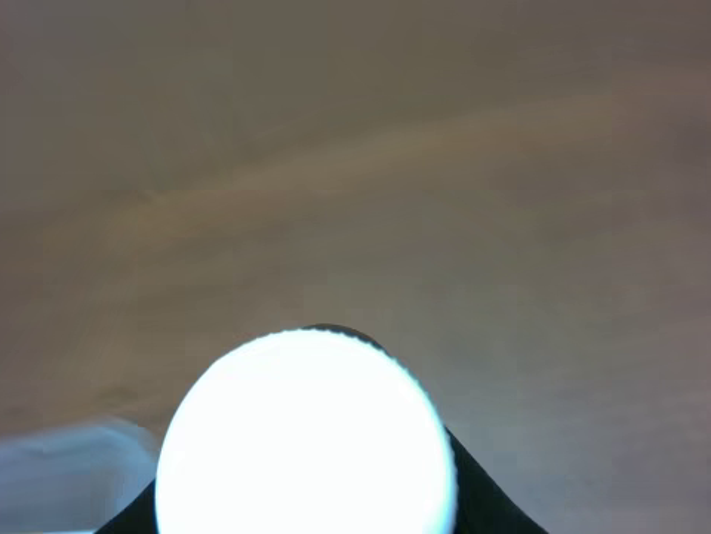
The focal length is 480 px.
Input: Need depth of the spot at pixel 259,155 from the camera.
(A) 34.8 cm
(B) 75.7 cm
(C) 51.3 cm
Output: C
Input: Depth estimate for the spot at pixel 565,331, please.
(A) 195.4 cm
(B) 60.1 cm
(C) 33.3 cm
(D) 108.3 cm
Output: C
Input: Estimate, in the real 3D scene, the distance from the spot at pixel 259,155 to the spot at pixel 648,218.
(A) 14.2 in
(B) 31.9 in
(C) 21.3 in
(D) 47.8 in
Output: A
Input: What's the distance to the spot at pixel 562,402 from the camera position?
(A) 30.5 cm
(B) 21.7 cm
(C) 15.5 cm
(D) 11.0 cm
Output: A
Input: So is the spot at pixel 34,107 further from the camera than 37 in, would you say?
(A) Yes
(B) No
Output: B
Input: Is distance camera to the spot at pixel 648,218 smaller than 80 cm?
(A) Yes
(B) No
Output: A
